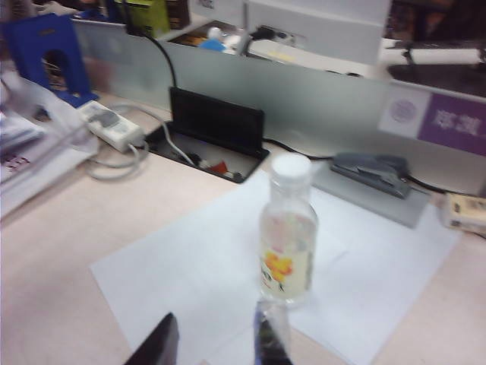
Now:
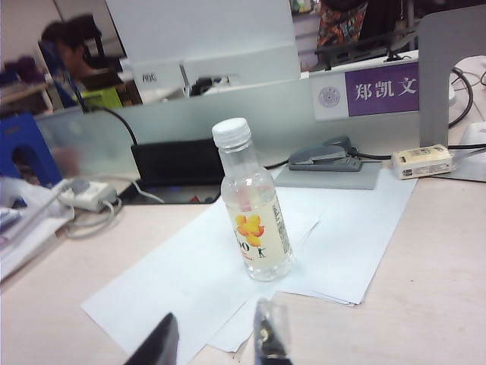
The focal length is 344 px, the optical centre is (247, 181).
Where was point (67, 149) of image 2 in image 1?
[102, 64]
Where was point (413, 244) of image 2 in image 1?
[437, 318]
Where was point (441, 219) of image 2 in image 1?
[474, 296]
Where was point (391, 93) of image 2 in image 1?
[473, 132]
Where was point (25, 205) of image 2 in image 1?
[49, 120]
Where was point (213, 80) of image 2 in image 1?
[276, 34]
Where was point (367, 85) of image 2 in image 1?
[450, 114]
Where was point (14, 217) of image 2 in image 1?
[37, 136]
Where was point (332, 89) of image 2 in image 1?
[411, 105]
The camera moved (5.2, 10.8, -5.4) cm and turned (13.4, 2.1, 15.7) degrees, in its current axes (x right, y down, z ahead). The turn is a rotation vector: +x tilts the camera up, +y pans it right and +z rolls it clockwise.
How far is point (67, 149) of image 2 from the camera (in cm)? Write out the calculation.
Match in image 1: (102, 64)
Lens distortion: small
With the camera's turn undone = (102, 64) rotated by (-13.4, -2.1, -15.7) degrees = (78, 190)
Shift in y = 190 - 149 = 41 px
Pixels from centre = 190 - 181 = 9 px
Depth = (focal length * move down - pixels from centre * move ahead) / shift = (344 * 10.8 - 9 * (-5.4)) / 41 = (3715.2 - (-48.6)) / 41 = 3763.8 / 41 = 91.8 cm
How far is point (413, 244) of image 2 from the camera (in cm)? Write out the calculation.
Match in image 1: (437, 318)
Lens distortion: small
With the camera's turn undone = (437, 318) rotated by (-13.4, -2.1, -15.7) degrees = (485, 353)
Shift in y = 353 - 244 = 109 px
Pixels from centre = 353 - 181 = 172 px
Depth = (focal length * move down - pixels from centre * move ahead) / shift = (344 * 10.8 - 172 * (-5.4)) / 109 = (3715.2 - (-928.8)) / 109 = 4644 / 109 = 42.6 cm
